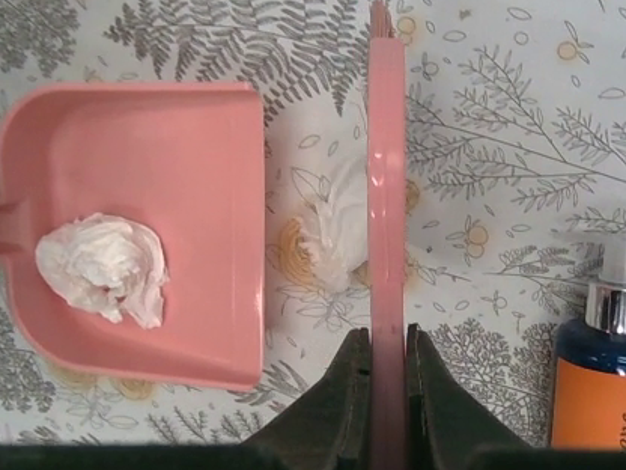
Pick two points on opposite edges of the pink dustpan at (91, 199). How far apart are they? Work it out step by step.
Real size: about 14.2 cm
Edge pixels: (91, 85), (91, 371)
Size in the image = 371 - 85 = 286 px
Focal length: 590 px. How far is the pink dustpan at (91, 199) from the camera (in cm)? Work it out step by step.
Distance = focal length * real size / size in the image = 590 * 14.2 / 286 = 29.3 cm
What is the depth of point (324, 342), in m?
0.328
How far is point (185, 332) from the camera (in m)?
0.304
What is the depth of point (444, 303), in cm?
31.1
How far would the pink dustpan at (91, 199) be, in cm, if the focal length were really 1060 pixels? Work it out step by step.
Distance = focal length * real size / size in the image = 1060 * 14.2 / 286 = 52.6 cm
